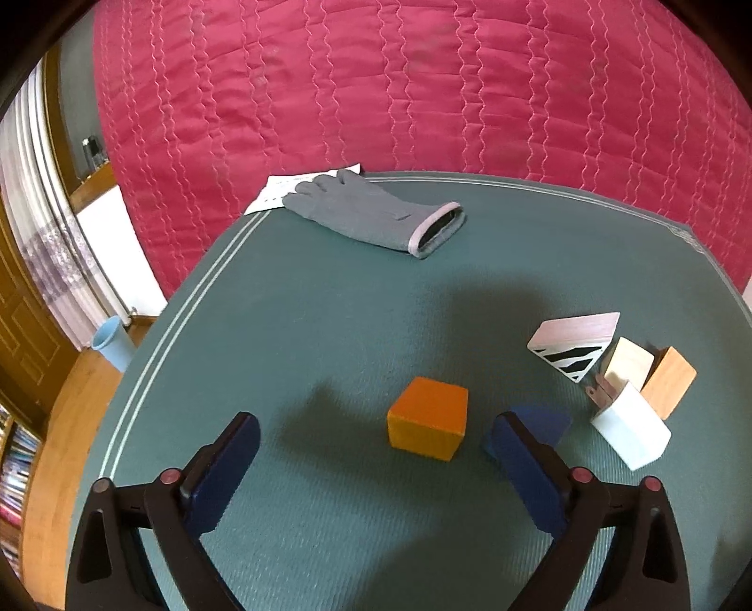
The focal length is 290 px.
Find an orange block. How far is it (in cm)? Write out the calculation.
Location: (426, 421)
Endpoints: (390, 408), (465, 427)
Apparent size = sqrt((465 - 390)^2 + (427 - 408)^2) = 77 px
Physical size: about 3.0 cm
Distance from the camera = focal length * physical size / apparent size = 290 * 3.0 / 77 = 11.3 cm
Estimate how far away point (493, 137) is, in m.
0.318
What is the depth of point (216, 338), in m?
0.193
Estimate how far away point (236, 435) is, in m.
0.088
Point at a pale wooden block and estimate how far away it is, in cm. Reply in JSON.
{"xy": [625, 361], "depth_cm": 12.4}
